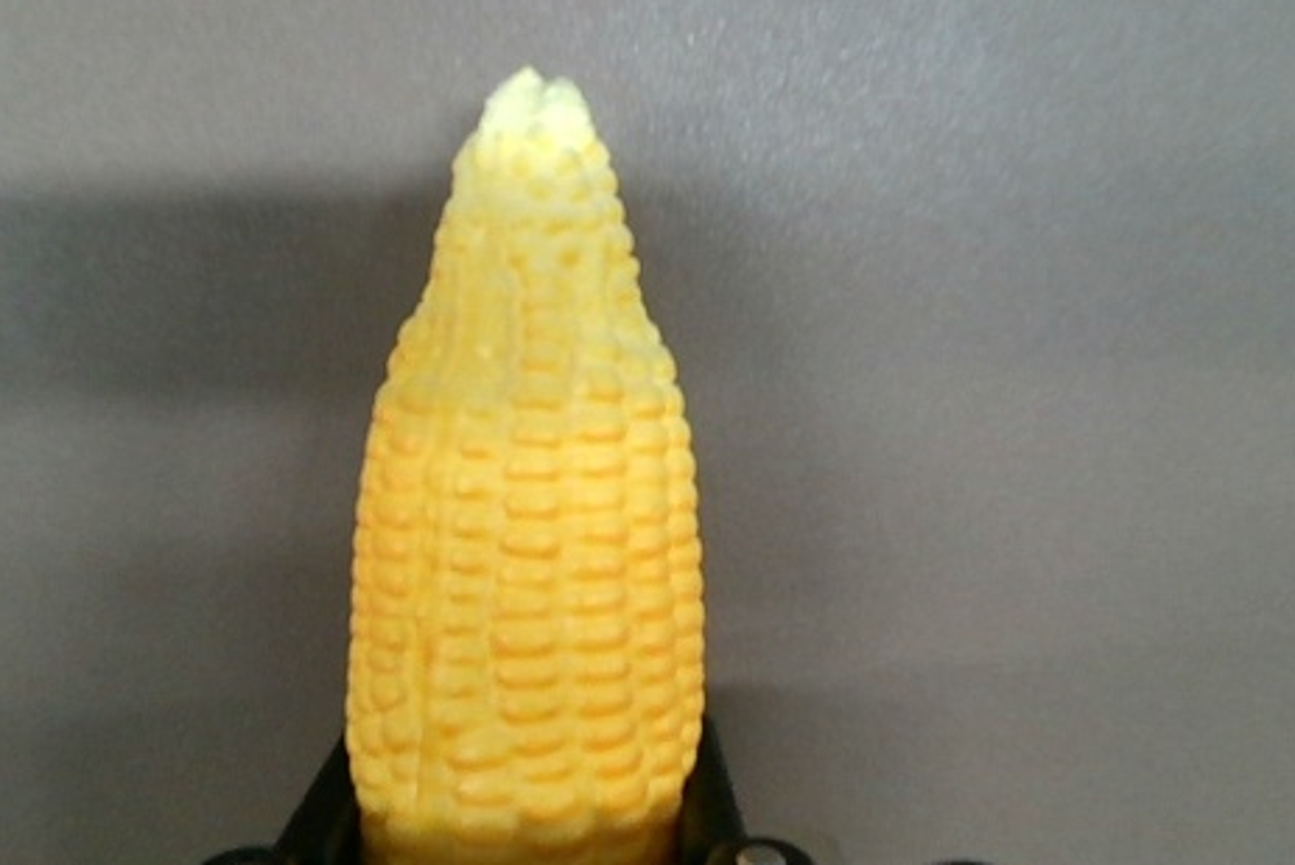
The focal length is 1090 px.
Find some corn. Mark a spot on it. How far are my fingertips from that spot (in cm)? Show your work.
Where the fingertips would meet: pixel (531, 768), depth ≈ 16.4 cm
Corn: pixel (524, 662), depth ≈ 12.2 cm
Ahead = object depth − fingertip depth = 12.2 − 16.4 = -4.2 cm
Right of the fingertips ≈ 0.2 cm
Down from the fingertips ≈ -2.7 cm
Total distance = √(ahead² + right² + down²) = √((-4.2)² + 0.2² + (-2.7)²) = 5.0 cm
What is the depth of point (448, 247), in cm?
13.0
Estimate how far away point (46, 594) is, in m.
0.154
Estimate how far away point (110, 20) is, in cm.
14.0
